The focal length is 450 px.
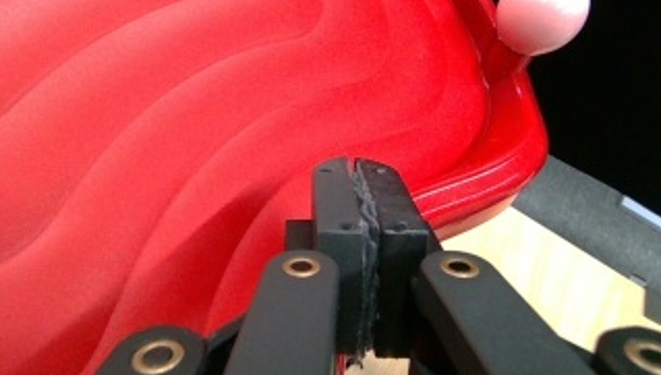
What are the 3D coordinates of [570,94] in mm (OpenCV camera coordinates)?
(640, -249, 1233)

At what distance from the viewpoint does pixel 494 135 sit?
0.174 m

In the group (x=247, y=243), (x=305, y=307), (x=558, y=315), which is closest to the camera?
(x=305, y=307)

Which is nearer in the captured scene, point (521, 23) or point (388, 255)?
point (388, 255)

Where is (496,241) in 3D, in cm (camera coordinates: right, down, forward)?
(20.0, 6.6, 55.6)

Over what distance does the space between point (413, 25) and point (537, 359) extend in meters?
0.160

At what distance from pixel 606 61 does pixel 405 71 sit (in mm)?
1181

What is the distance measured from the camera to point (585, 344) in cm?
49.5

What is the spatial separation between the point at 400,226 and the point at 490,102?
0.126 meters

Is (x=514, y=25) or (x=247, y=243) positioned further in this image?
(x=514, y=25)

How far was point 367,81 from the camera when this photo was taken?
0.558 feet

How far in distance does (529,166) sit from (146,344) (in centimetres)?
13.7

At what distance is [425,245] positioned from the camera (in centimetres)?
8.2

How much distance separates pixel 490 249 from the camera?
54.5 centimetres

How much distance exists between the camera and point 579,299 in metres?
0.531

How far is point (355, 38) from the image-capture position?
17.4 centimetres

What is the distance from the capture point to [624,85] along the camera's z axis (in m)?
1.161

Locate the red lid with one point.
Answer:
(125, 119)
